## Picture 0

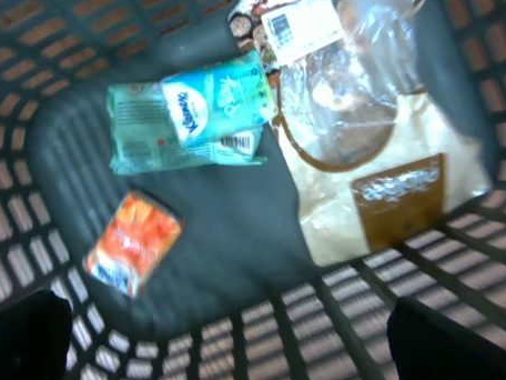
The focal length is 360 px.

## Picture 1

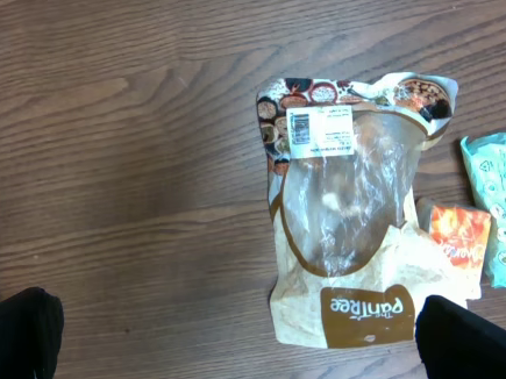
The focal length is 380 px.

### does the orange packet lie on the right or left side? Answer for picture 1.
right

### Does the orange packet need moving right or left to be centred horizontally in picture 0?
right

